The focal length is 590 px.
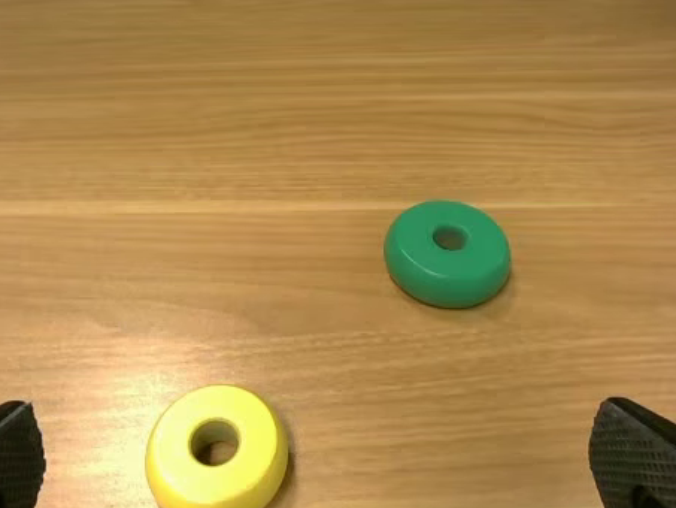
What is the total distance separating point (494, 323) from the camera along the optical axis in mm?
261

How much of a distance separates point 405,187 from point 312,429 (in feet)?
0.496

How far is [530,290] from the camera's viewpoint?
0.903ft

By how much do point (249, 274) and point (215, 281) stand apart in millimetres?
16

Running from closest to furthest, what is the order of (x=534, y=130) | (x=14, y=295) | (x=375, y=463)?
1. (x=375, y=463)
2. (x=14, y=295)
3. (x=534, y=130)

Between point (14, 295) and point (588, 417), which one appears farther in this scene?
point (14, 295)

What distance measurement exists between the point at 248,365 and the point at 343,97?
0.694 ft

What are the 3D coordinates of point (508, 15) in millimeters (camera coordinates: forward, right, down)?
(482, 141, -198)

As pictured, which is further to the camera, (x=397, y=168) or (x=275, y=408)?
(x=397, y=168)

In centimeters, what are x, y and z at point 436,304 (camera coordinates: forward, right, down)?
(26.0, 4.3, 2.2)

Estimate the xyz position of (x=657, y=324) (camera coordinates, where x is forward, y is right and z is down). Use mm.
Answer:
(265, 141, 31)

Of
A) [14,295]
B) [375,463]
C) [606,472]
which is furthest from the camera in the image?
[14,295]

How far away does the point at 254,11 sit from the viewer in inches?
18.49

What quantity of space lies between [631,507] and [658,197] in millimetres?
296

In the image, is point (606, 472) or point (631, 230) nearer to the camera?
point (606, 472)

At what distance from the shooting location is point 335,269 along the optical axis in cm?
27.8

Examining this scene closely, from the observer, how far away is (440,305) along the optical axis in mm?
260

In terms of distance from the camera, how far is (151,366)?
236 mm

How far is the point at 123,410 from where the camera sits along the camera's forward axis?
0.222 m

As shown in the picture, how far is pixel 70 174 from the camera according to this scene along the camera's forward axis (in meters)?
0.318

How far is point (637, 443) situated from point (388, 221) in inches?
9.18

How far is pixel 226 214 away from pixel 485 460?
0.557ft

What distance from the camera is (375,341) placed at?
0.823ft
